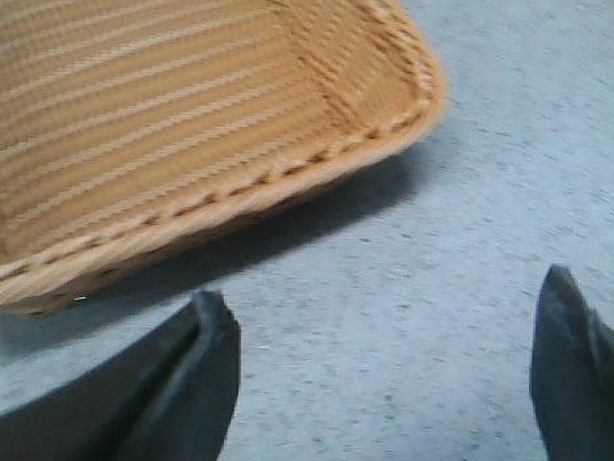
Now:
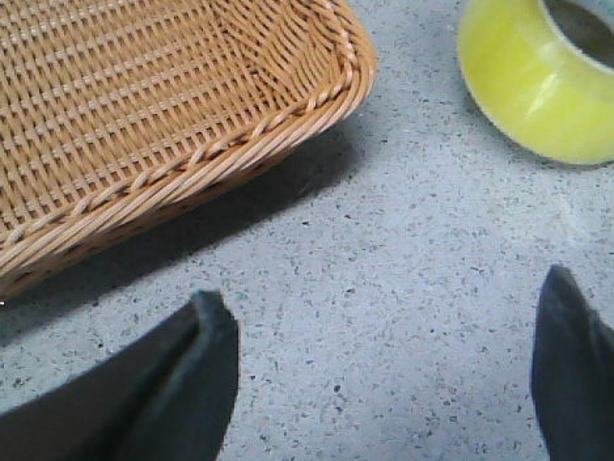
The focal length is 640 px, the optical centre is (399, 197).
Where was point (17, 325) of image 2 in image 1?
[95, 318]
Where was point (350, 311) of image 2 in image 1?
[403, 325]
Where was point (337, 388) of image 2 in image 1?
[387, 397]
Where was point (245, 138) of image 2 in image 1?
[323, 155]
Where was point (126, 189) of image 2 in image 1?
[212, 197]
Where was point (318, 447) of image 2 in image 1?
[368, 452]
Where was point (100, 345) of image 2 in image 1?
hidden
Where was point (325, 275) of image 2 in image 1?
[381, 290]
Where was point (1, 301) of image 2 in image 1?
[83, 296]
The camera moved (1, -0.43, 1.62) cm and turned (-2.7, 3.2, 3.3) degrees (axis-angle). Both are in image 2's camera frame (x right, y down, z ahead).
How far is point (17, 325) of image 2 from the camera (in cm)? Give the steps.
Same point in image 1: (95, 318)
Lens distortion: small
Without the rotation = (95, 318) rotated by (2.7, -3.2, -3.3) degrees = (60, 309)
Disparity in x = 60 − 17 = 43 px
Pixels from centre = 60 − 399 = -339 px
Depth = (focal length × move right − pixels from centre × move ahead) / disparity = (640 × 1 − (-339) × 1.62) / 43 = (640 − (-549.18)) / 43 = 1189.18 / 43 = 27.7 cm
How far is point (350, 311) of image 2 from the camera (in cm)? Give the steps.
Same point in image 1: (403, 325)
Lens distortion: small
Without the rotation = (403, 325) rotated by (2.7, -3.2, -3.3) degrees = (374, 295)
Disparity in x = 374 − 350 = 24 px
Pixels from centre = 374 − 399 = -25 px
Depth = (focal length × move right − pixels from centre × move ahead) / disparity = (640 × 1 − (-25) × 1.62) / 24 = (640 − (-40.5)) / 24 = 680.5 / 24 = 28.4 cm
